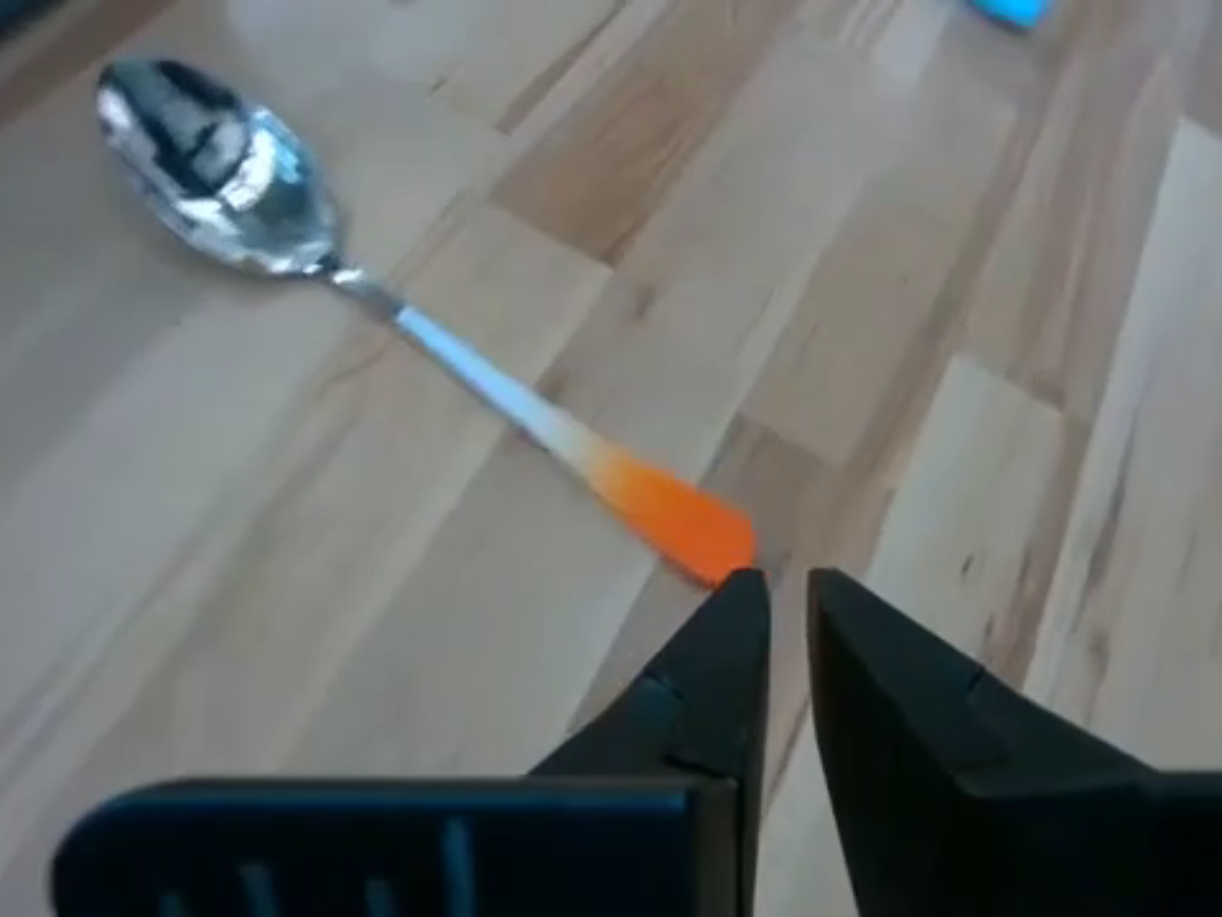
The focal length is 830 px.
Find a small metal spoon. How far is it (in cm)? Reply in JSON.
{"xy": [220, 169], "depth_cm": 17.5}
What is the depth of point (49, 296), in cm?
17.3
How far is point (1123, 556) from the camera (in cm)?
21.0
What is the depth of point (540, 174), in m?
0.215
